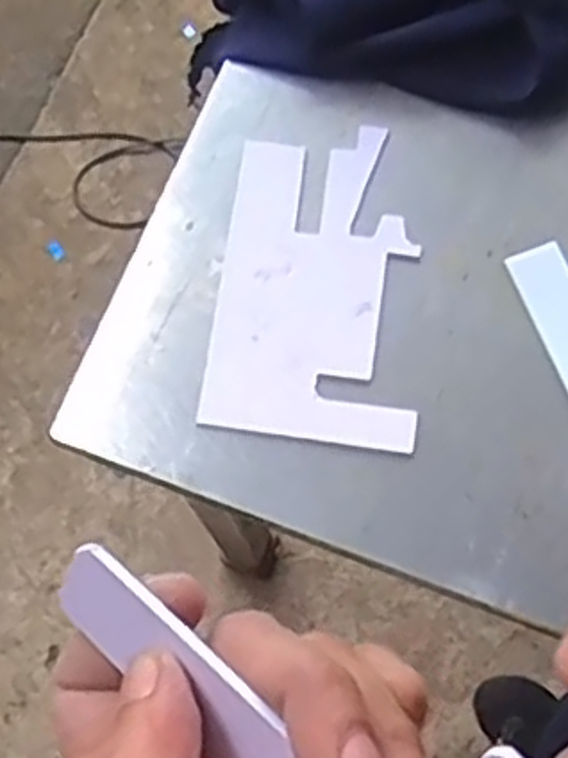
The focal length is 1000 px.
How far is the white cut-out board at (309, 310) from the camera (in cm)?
68.2
